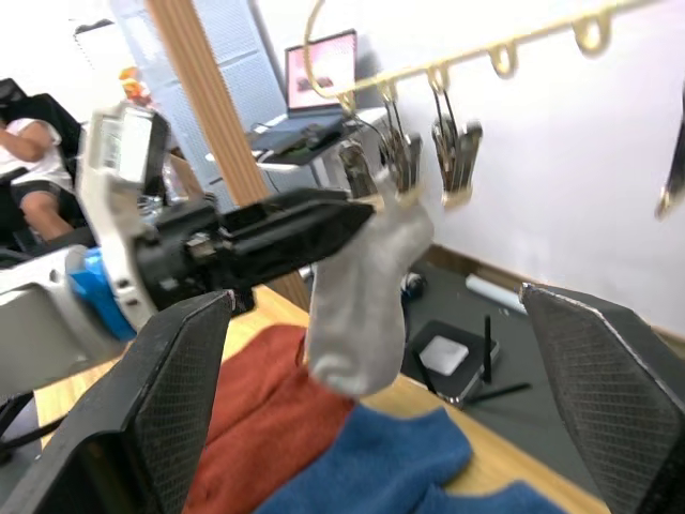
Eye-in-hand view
**Question:** Work out how far the surface at [166, 494] is from the camera's viewpoint. [cm]
**Answer:** Roughly 6.6 centimeters.

**Question:** Next: depth of the surface at [398, 427] minus depth of the surface at [117, 331]. [cm]
**Answer:** Just about 13.2 centimeters.

**Question:** how far behind the surface at [624, 369], depth-wise, is the surface at [552, 305] (cm)?
**Answer:** Around 2.5 centimeters deeper.

